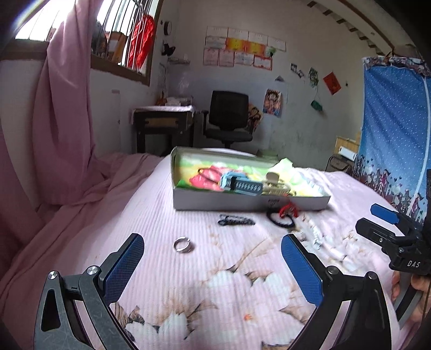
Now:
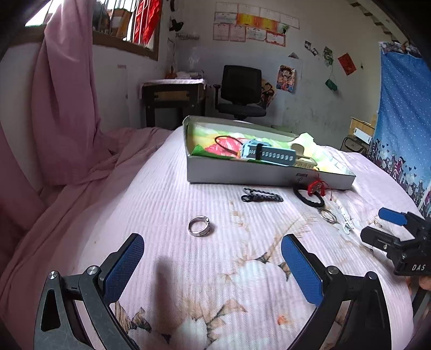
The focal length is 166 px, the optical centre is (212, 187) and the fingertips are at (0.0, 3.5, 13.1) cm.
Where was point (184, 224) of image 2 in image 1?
[170, 243]
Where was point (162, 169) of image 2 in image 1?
[152, 198]
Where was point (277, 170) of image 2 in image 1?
[250, 198]
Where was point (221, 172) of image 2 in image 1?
[202, 201]
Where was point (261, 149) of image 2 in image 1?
[235, 181]
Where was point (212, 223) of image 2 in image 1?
[192, 243]
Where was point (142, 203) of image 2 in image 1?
[136, 226]
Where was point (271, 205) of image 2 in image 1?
[243, 228]
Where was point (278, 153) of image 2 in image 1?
[249, 184]
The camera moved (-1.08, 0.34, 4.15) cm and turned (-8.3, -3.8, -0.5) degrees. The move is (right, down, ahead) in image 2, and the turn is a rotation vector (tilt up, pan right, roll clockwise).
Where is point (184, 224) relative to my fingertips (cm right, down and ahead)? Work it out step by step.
Match in image 1: (170, 243)
Lens distortion: small
With the camera's turn undone = (170, 243) rotated by (8.3, 3.8, 0.5) degrees = (182, 216)
Disparity in y = 216 - 224 = -8 px, too small to triangulate
Depth by eye: about 15.1 cm
Right of the camera: about -2.7 cm
Down from the camera: about 3.5 cm
Offset = (right, down, depth) - fingertips = (-2.7, 3.5, 15.1) - (0.0, 3.5, 13.1) = (-2.7, 0.0, 2.0) cm
Between the fingers? no
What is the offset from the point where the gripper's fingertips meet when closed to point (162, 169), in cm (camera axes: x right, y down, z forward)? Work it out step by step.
Match in image 1: (152, 198)
Lens distortion: small
With the camera's turn undone = (152, 198) rotated by (8.3, 3.8, 0.5) degrees = (164, 173)
Disparity in y = 173 - 169 = 4 px, too small to triangulate
Depth by eye: about 24.6 cm
Right of the camera: about -7.7 cm
Down from the camera: about -2.8 cm
Offset = (right, down, depth) - fingertips = (-7.7, -2.8, 24.6) - (0.0, 3.5, 13.1) = (-7.7, -6.3, 11.5) cm
Between the fingers? no
